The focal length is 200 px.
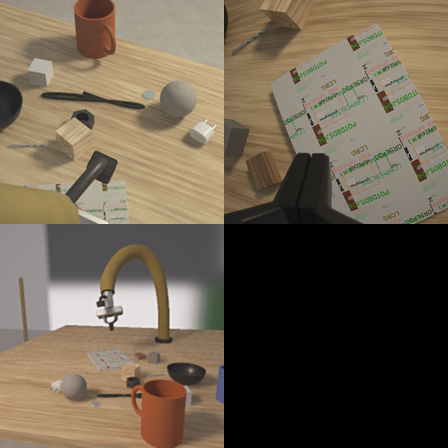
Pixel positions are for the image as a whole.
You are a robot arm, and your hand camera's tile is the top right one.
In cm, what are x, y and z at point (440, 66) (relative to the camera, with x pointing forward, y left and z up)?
(18.9, -11.0, 4.9)

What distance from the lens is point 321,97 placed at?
8.28 inches

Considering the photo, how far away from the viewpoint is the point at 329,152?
201mm

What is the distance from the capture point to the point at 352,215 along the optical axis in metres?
0.187

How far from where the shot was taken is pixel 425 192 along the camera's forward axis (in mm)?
169

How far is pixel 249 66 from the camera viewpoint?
26.0 cm

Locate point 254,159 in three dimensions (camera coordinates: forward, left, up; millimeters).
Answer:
(219, 96, -55)

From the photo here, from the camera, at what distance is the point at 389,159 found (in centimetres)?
18.3

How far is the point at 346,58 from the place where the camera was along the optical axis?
208mm

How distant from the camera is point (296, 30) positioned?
0.803ft

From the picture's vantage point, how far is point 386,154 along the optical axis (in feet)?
0.606

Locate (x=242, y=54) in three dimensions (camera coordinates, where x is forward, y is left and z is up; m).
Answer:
(0.268, 0.138, 0.084)
